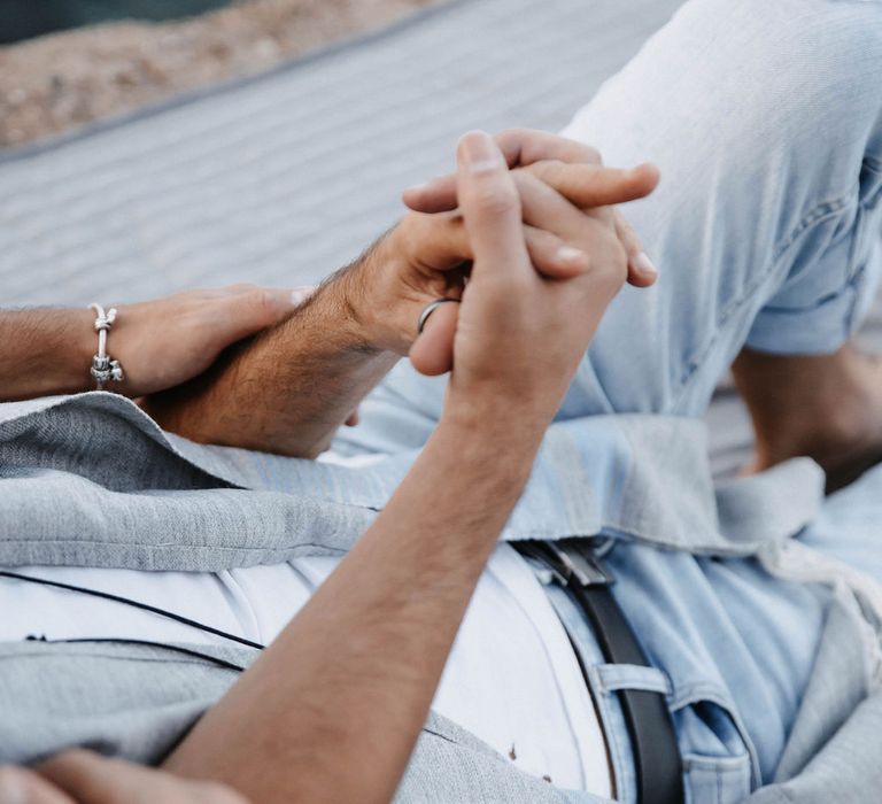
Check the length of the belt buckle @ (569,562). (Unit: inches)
approx. 2.1 in
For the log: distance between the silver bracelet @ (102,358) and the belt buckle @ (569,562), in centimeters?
approx. 27.5 cm
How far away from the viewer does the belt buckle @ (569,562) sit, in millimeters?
approx. 779 mm
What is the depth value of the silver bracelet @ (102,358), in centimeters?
approx. 82.0 cm
